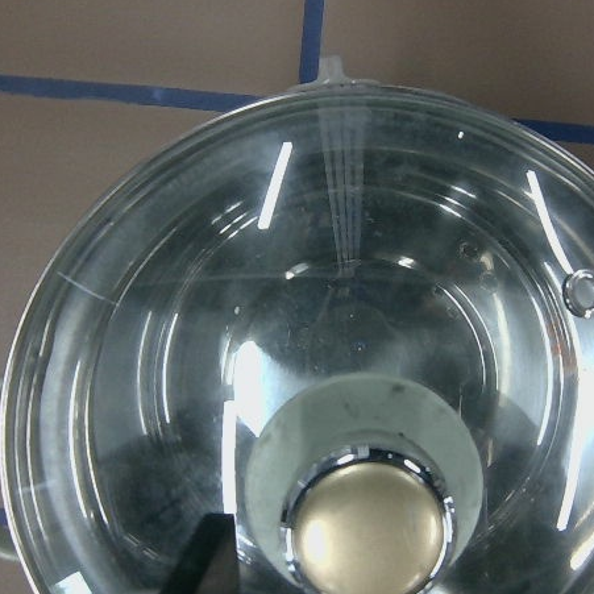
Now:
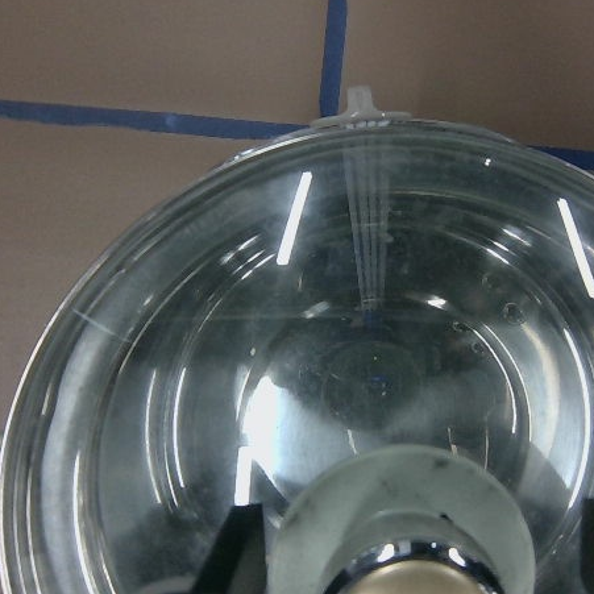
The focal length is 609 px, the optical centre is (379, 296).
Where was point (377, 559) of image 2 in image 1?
[337, 462]
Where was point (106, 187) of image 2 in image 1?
[96, 158]
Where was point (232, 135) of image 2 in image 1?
[216, 107]
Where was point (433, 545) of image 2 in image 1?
[385, 451]
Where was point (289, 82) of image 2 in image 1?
[270, 56]
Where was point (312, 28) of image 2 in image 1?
[292, 5]
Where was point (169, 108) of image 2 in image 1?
[156, 82]
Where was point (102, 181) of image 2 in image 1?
[92, 152]
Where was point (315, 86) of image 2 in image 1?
[295, 60]
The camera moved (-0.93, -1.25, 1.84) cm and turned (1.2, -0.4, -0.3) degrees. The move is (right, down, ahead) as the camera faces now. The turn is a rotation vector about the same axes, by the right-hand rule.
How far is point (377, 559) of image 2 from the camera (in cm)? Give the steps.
Match in image 1: (337, 462)
Lens distortion: small
Without the rotation = (337, 462) rotated by (-1.2, 0.4, 0.3) degrees = (340, 475)
Parallax in y = 475 − 559 = -84 px
Pixels from centre = 475 − 296 = 179 px
Depth = (focal length × move down − pixels from centre × move ahead) / parallax = (609 × (-1.25) − 179 × 1.84) / (-84) = (-761.25 − 329.36) / (-84) = -1090.61 / (-84) = 13.0 cm
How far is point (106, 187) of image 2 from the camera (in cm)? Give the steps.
Match in image 1: (96, 158)
Lens distortion: small
Without the rotation = (96, 158) rotated by (-1.2, 0.4, 0.3) degrees = (103, 170)
Parallax in y = 170 − 187 = -17 px
Pixels from centre = 170 − 296 = -126 px
Depth = (focal length × move down − pixels from centre × move ahead) / parallax = (609 × (-1.25) − (-126) × 1.84) / (-17) = (-761.25 − (-231.84)) / (-17) = -529.41 / (-17) = 31.1 cm
